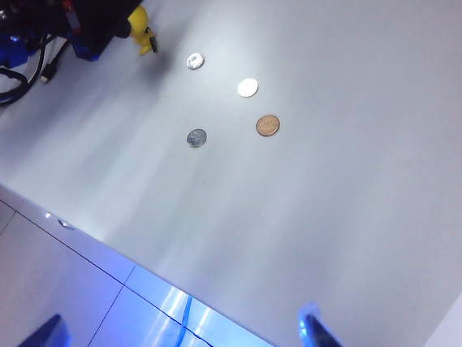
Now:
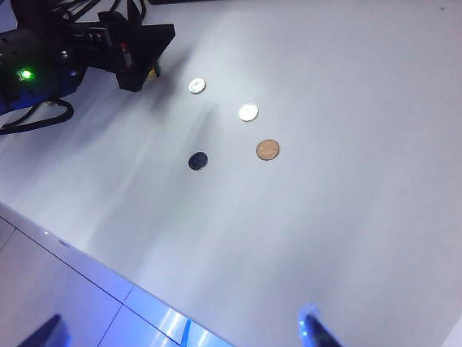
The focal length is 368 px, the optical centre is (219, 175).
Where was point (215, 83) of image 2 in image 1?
[214, 58]
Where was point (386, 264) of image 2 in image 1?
[388, 240]
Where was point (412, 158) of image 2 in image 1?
[416, 132]
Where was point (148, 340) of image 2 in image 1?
[149, 321]
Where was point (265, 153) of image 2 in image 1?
[265, 129]
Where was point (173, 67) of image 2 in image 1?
[171, 43]
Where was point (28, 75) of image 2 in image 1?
moved
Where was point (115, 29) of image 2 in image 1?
moved
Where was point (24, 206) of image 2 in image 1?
[20, 185]
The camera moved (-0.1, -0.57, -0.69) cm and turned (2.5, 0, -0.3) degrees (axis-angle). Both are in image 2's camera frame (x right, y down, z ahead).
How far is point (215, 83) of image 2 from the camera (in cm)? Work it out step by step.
In image 1: (214, 58)
Lens distortion: small
Corrected for the turn = (214, 58) rotated by (-2.5, 0, 0.3) degrees = (215, 75)
Disparity in y = 75 - 83 = -8 px, too small to triangulate
Depth by eye ~ 37.6 cm
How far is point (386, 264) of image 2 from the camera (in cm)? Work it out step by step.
In image 1: (388, 240)
Lens distortion: small
Corrected for the turn = (388, 240) rotated by (-2.5, 0, 0.3) degrees = (389, 258)
Disparity in y = 258 - 264 = -6 px, too small to triangulate
Depth by eye ~ 25.0 cm
